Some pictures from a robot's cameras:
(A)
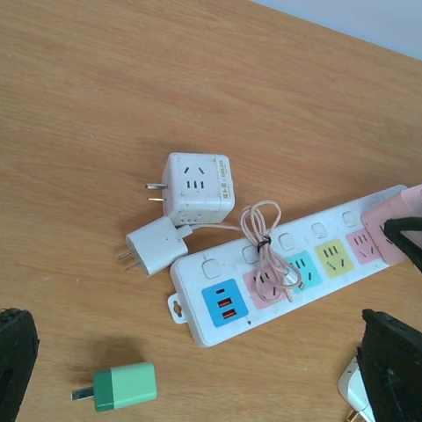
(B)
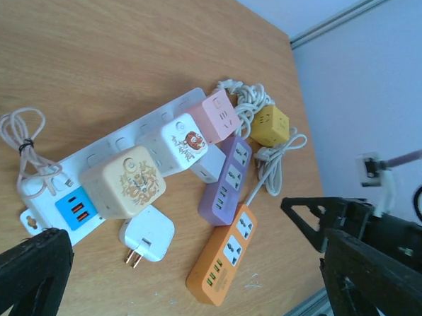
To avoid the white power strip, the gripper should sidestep right.
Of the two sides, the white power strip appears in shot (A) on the right.
